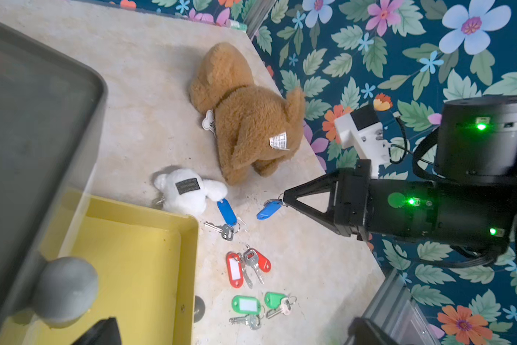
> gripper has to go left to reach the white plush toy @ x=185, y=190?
Yes.
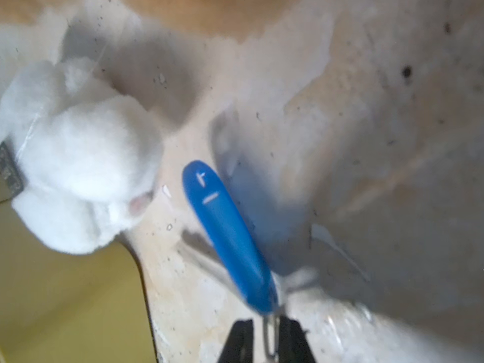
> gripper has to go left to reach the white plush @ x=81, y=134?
Yes.
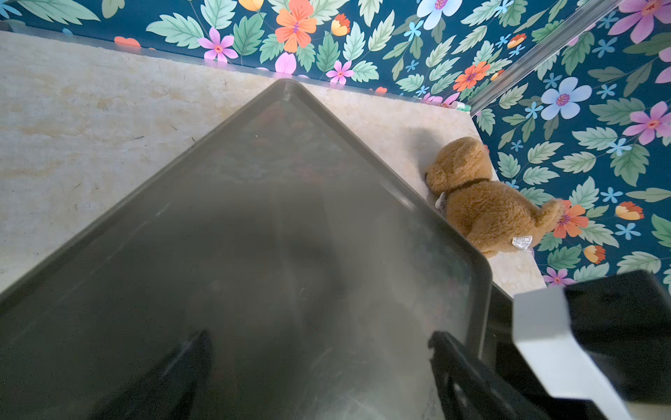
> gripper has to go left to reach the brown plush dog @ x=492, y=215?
No.
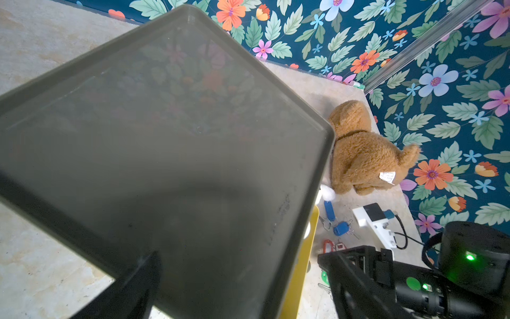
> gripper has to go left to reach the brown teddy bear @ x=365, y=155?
No.
